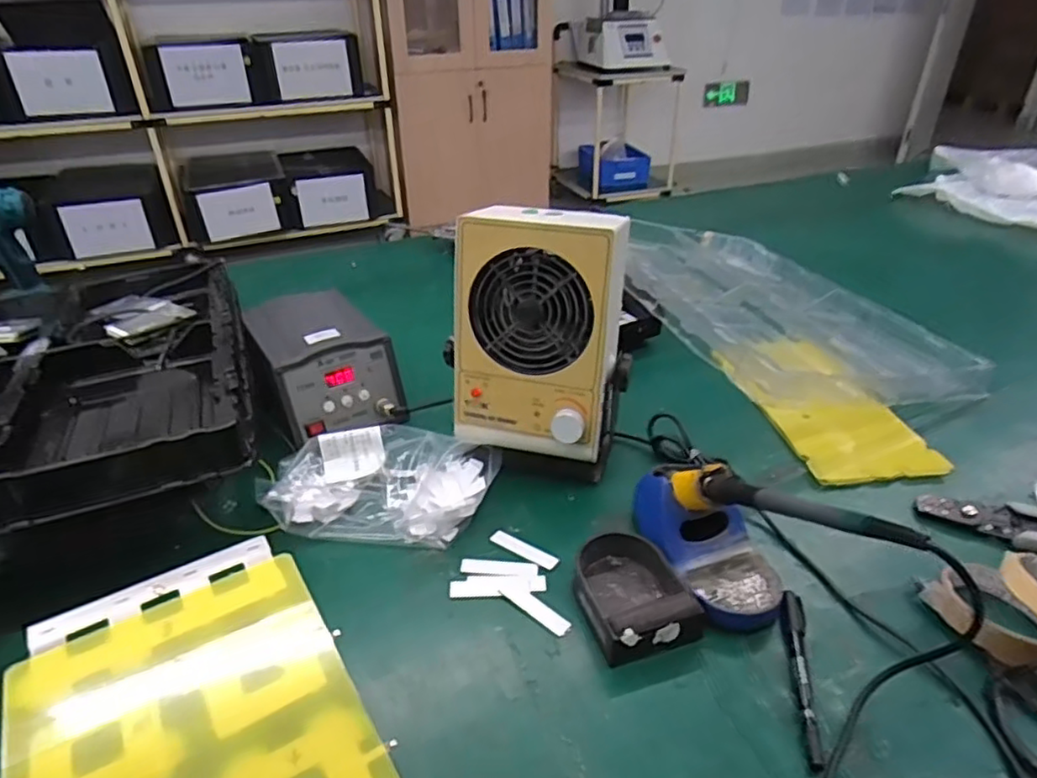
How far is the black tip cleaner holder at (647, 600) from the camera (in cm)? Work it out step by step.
Endpoints: (605, 533), (661, 650)
Physical span ~ 10.3 cm
Span in the image = sqrt((661 - 605)**2 + (650 - 533)**2) = 130 px
Focal length ~ 650 px
Distance = focal length * physical span / span in the image = 650 * 10.3 / 130 = 51.5 cm
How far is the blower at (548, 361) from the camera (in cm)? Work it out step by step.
Endpoints: (537, 207), (538, 466)
Physical span ~ 25.1 cm
Span in the image = sqrt((538 - 537)**2 + (466 - 207)**2) = 259 px
Distance = focal length * physical span / span in the image = 650 * 25.1 / 259 = 63.0 cm
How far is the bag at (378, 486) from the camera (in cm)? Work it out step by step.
Endpoints: (257, 479), (485, 497)
Physical span ~ 22.0 cm
Span in the image = sqrt((485 - 257)**2 + (497 - 479)**2) = 229 px
Distance = focal length * physical span / span in the image = 650 * 22.0 / 229 = 62.4 cm
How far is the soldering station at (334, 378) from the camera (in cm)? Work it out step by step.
Endpoints: (302, 292), (343, 430)
Physical span ~ 16.8 cm
Span in the image = sqrt((343 - 302)**2 + (430 - 292)**2) = 144 px
Distance = focal length * physical span / span in the image = 650 * 16.8 / 144 = 75.8 cm
